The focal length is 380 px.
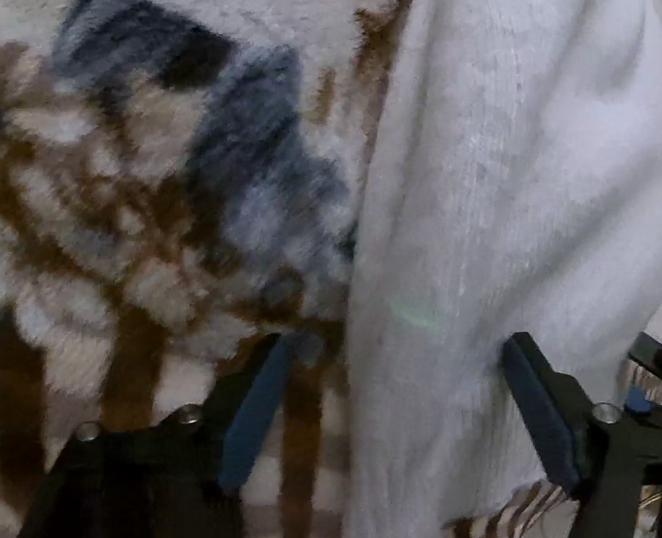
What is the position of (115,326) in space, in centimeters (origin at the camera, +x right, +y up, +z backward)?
(-5.7, -1.6, -8.7)

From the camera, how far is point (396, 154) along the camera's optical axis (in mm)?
113

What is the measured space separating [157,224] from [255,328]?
39 millimetres

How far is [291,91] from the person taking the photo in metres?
0.100

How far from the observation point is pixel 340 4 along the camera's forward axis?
0.330 ft

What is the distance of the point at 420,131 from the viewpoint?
0.109 metres

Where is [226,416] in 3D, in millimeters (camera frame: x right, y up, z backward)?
(-22, -31, -72)

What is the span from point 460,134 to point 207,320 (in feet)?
0.297

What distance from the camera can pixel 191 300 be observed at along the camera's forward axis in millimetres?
96

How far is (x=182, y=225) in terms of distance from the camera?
0.092 metres

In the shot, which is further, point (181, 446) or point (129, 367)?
point (129, 367)

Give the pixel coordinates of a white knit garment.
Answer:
(515,162)

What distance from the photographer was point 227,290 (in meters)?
0.100

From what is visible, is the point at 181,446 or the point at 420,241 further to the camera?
the point at 420,241

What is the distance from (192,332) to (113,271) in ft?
0.087

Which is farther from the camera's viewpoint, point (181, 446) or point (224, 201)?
point (224, 201)

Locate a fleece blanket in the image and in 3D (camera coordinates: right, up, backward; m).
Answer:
(145, 95), at (-0.049, 0.042, -0.081)

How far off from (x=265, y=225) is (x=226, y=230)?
0.44 inches

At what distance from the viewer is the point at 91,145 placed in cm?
7.7
